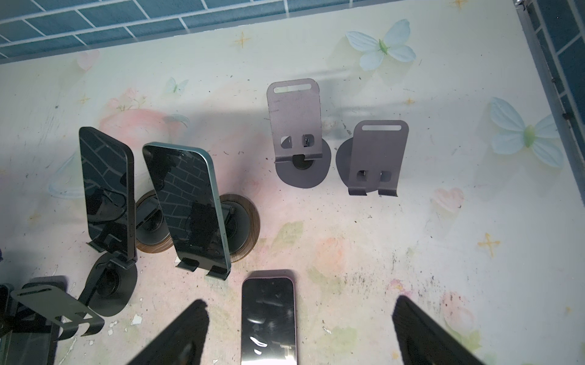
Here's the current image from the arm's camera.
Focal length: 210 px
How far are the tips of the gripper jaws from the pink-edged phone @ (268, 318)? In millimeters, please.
202 mm
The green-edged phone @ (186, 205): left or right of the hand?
left
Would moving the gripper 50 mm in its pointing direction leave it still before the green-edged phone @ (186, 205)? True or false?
true
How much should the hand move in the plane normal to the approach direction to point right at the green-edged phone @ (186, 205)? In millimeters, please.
113 mm left, then 22 mm down
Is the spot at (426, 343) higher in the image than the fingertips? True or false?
false
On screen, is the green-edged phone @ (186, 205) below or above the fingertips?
above
